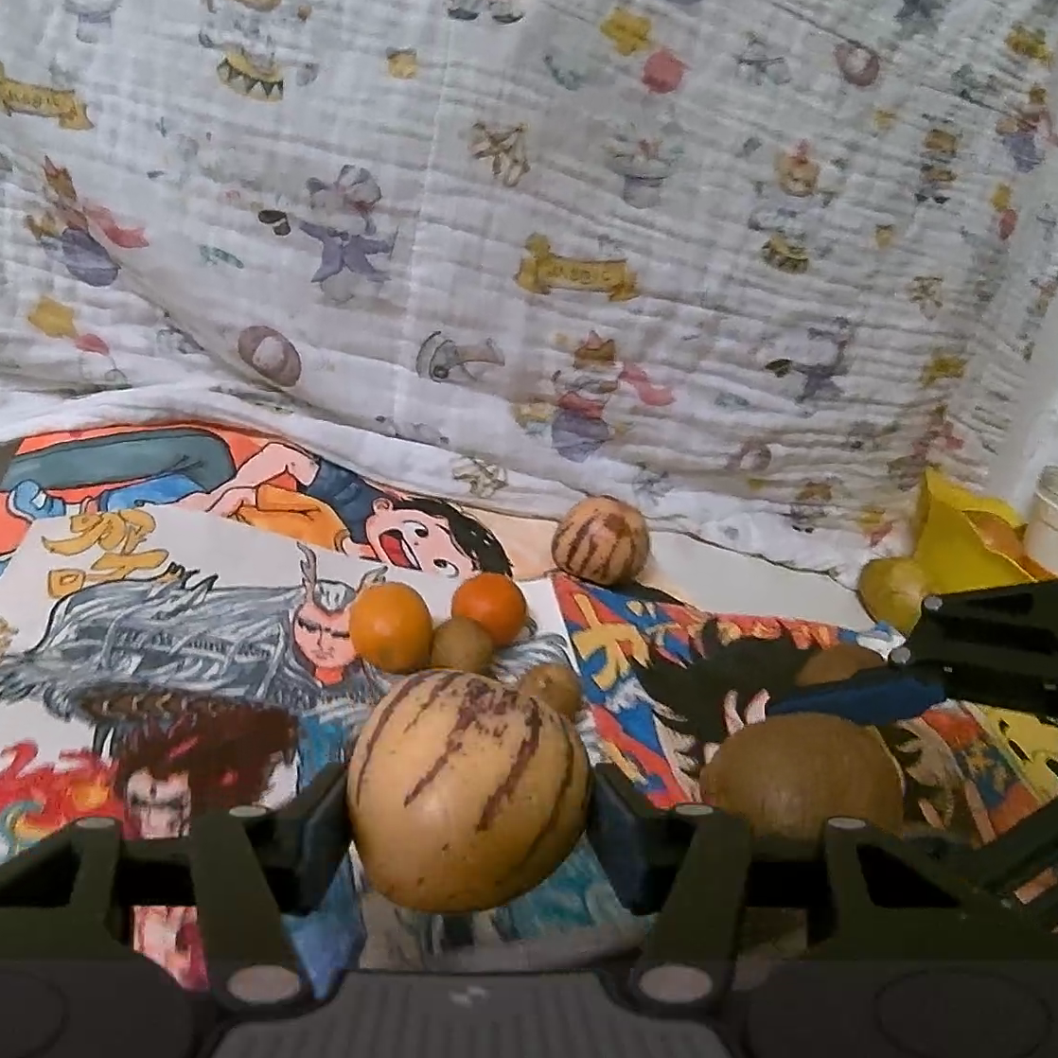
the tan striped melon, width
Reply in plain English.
Side to side, the width of the tan striped melon is about 0.049 m.
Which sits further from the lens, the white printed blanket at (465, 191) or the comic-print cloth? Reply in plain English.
Of the comic-print cloth and the white printed blanket, the camera is farther from the white printed blanket.
